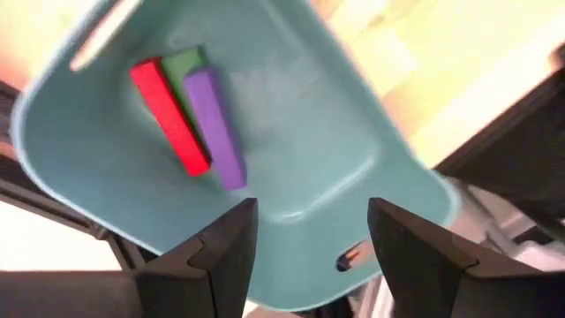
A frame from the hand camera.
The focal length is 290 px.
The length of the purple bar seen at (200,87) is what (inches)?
3.0
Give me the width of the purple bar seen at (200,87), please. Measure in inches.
0.6
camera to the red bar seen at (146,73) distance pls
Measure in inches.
6.2
